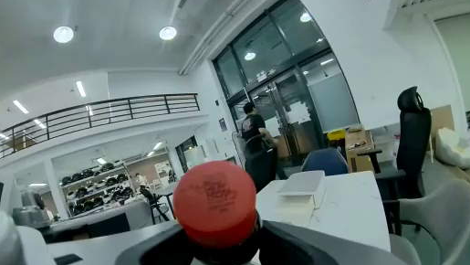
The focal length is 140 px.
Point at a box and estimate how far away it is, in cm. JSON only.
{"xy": [301, 188], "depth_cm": 59.3}
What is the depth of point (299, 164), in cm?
359.0
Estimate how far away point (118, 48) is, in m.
3.063
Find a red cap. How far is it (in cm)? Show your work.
Location: (214, 202)
Edges: (173, 206), (255, 203)
Span in pixels = sqrt((255 - 173)**2 + (206 - 203)**2) = 82 px
Actual span ~ 4.2 cm
Depth = focal length * actual span / span in pixels = 140 * 4.2 / 82 = 7.2 cm
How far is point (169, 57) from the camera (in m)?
4.526
